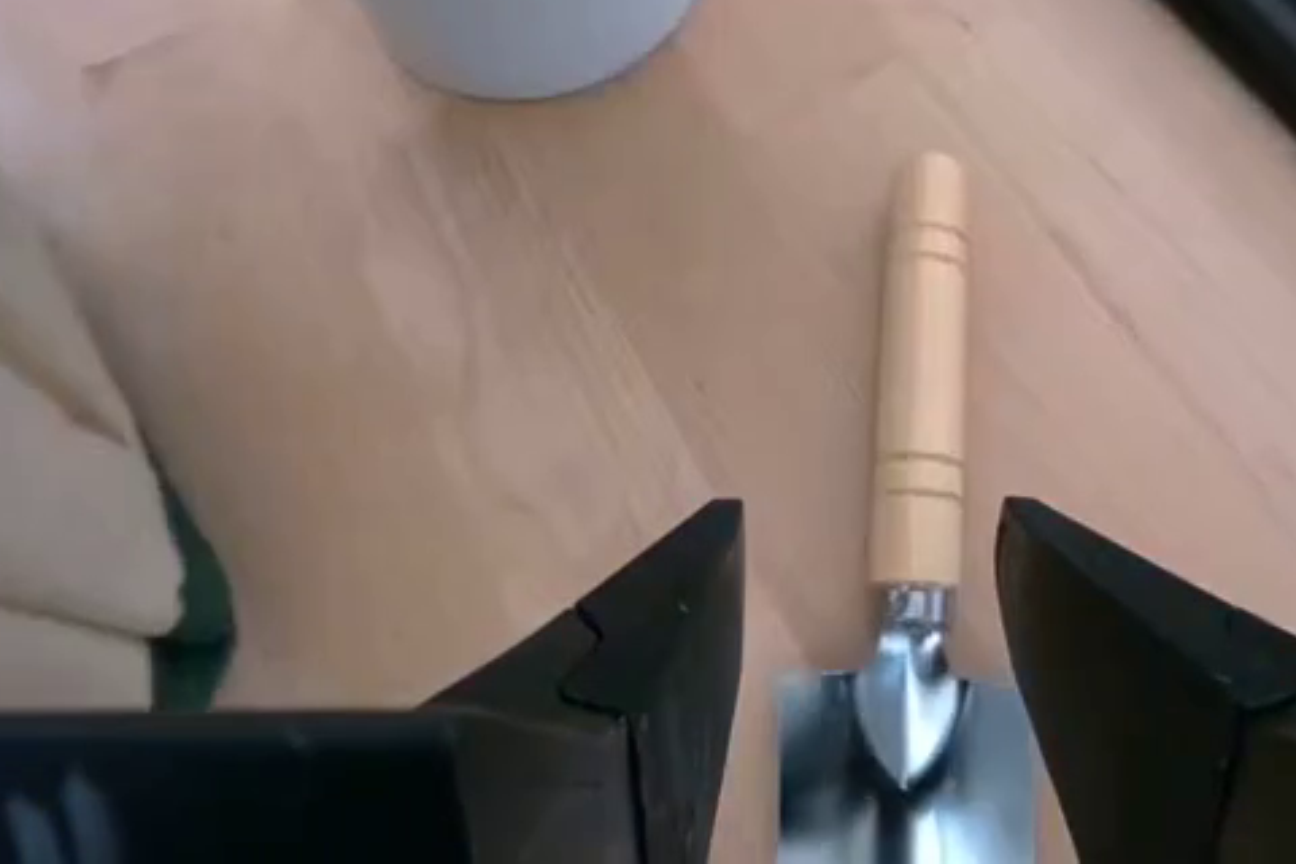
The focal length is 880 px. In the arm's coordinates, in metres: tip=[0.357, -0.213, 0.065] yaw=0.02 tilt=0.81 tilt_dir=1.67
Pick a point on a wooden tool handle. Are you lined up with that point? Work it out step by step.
Wooden tool handle: pixel (924, 328)
Where the gripper would land, going straight down: (858, 632)
Offset right in the image ≈ 0.015 m
Offset up in the image ≈ 0.060 m
Image right, in the arm's axes = (cos(yaw), sin(yaw)) = (cos(0.02), sin(0.02)) = (1.000, 0.020)
Image up, in the arm's axes = (-sin(yaw), cos(yaw)) = (-0.020, 1.000)
Move = offset right × image right + offset up × image up = 0.015 × (1.000, 0.020) + 0.060 × (-0.020, 1.000) = (0.014, 0.060) m
Goal = tip + move = (0.357, -0.213) + (0.014, 0.060) = (0.371, -0.153) m
Length of the move = √(0.014² + 0.060²) = 0.062 m
Lined up (within 0.02 m)? 0.062 ≥ 0.02, so no
